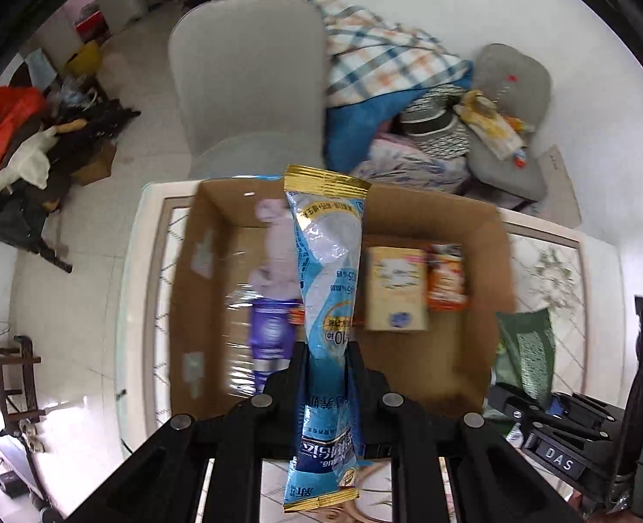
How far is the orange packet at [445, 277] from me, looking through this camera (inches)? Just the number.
10.8
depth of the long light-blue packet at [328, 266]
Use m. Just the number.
0.108
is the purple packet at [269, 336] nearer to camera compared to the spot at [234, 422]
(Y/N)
N.
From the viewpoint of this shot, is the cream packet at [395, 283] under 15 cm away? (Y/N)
N.
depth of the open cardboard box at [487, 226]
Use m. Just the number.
0.264
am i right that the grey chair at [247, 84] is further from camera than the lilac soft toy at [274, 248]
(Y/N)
Y.
